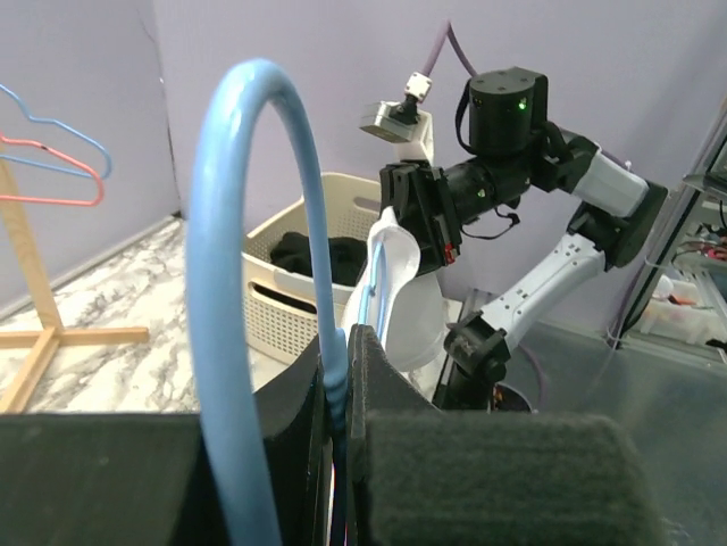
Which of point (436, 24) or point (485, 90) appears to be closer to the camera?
point (485, 90)

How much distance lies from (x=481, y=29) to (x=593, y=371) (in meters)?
0.620

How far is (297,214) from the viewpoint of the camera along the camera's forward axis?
0.859 meters

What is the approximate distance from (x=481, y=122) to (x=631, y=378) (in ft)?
2.050

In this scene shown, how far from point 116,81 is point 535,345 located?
0.959 meters

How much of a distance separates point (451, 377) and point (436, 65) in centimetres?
53.0

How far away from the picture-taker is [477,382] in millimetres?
634

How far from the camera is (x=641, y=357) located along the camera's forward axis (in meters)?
0.843

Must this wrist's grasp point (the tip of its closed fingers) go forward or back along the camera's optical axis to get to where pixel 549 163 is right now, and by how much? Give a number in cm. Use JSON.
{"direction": "forward", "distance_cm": 29.2}

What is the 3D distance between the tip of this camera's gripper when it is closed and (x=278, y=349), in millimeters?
586

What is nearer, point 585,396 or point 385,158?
point 585,396

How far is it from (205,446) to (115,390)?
73.1 cm

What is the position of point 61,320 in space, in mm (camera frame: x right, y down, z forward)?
(-483, 65, 695)

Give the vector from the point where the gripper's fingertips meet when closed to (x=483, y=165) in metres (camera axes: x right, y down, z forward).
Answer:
(0.118, -0.128, 0.279)

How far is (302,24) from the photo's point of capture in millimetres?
811

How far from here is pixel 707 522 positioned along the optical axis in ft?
1.907

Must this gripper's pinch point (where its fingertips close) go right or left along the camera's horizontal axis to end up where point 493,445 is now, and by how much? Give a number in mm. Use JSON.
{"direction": "right", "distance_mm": 16}

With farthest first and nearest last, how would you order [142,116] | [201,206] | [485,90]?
[142,116], [485,90], [201,206]

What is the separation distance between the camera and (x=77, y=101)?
2.622 ft

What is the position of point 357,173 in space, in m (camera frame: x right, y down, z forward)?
(-0.022, -0.218, 0.923)

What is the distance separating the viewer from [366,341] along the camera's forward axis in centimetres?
12.3

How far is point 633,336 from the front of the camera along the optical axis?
0.873m

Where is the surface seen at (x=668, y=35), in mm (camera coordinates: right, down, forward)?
(438, -354, 641)

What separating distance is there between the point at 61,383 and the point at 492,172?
26.16 inches

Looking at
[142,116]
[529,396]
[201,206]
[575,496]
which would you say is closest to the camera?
[575,496]

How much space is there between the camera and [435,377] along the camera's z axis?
2.451 feet

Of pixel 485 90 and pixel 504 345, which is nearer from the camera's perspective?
pixel 485 90
